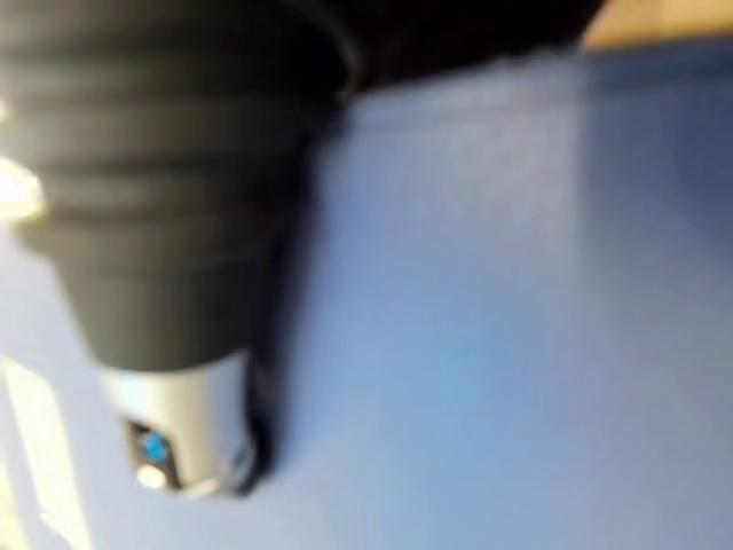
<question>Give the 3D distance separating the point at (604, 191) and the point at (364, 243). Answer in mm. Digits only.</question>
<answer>94</answer>
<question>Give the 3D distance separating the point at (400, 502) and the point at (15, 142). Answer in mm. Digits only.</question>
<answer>243</answer>
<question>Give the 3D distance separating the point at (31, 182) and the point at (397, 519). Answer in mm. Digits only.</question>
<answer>245</answer>
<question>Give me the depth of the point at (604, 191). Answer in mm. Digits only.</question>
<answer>120</answer>
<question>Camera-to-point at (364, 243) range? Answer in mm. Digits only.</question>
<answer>163</answer>
